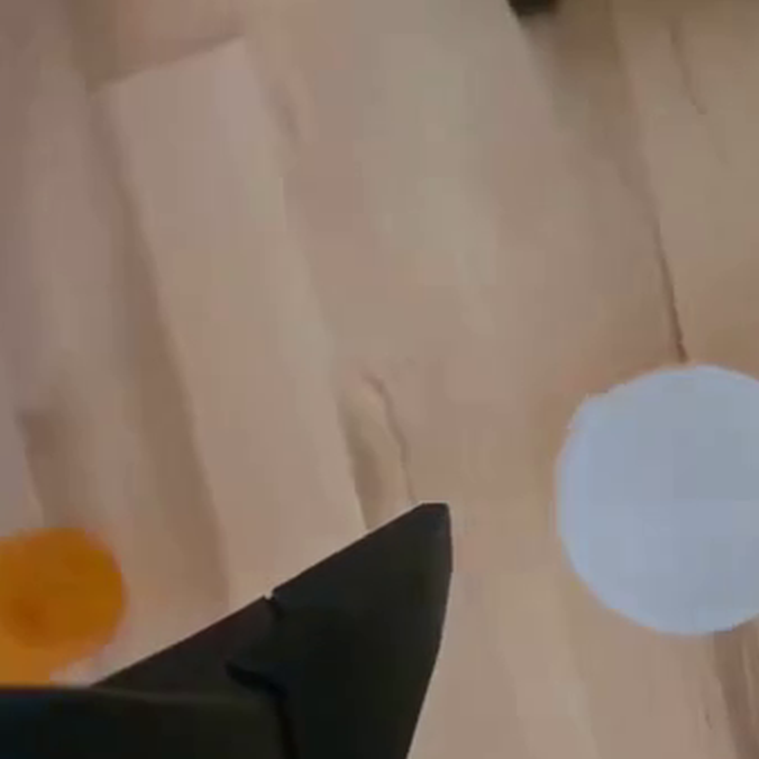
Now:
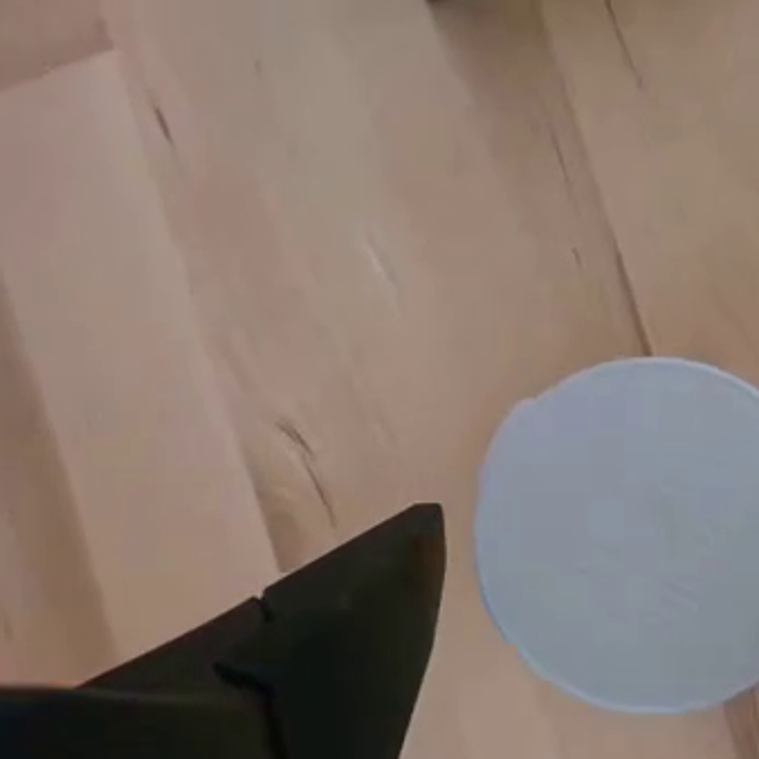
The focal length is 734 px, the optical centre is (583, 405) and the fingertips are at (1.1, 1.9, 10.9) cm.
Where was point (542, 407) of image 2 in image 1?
[607, 407]
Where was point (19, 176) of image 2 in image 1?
[162, 146]
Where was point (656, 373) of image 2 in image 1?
[700, 382]
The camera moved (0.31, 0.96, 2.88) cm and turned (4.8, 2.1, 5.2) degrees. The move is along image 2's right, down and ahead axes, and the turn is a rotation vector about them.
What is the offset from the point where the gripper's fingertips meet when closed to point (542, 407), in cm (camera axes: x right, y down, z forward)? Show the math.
Match in image 1: (607, 407)
Lens distortion: small
Corrected for the turn = (607, 407) rotated by (-4.8, -2.1, -5.2) degrees = (583, 468)
Shift in y = 468 - 407 = 61 px
Pixels from centre = 468 - 405 = 63 px
Depth = (focal length × move down - pixels from centre × move ahead) / shift = (734 × 0.96 - 63 × 2.88) / 61 = (704.64 - 181.44) / 61 = 523.2 / 61 = 8.6 cm
Right of the camera = (x - centre x) × depth / focal length = (542 - 583) × 8.6 / 734 = -0.5 cm
Down from the camera = (y - centre y) × depth / focal length = (407 - 405) × 8.6 / 734 = 0.0 cm
From the fingertips = (right, down, depth) - fingertips = (-0.5, 0.0, 8.6) - (1.1, 1.9, 10.9) = (-1.6, -1.9, -2.3) cm
Would closing now pinch that exact spot? no
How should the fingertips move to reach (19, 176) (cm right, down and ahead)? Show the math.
Match in image 1: (162, 146)
Lens distortion: small
Corrected for the turn = (162, 146) rotated by (-4.8, -2.1, -5.2) degrees = (117, 248)
Shift in x = 117 - 19 = 98 px
Pixels from centre = 117 - 583 = -466 px
Depth = (focal length × move right - pixels from centre × move ahead) / shift = (734 × 0.31 - (-466) × 2.88) / 98 = (227.54 - (-1342.08)) / 98 = 1569.62 / 98 = 16.0 cm
Right of the camera ≈ -12.5 cm
Down from the camera ≈ -5.1 cm
From the fingertips = (right, down, depth) - fingertips = (-12.5, -5.1, 16.0) - (1.1, 1.9, 10.9) = (-13.6, -7.0, 5.1) cm
Would closing now pinch that exact spot? no
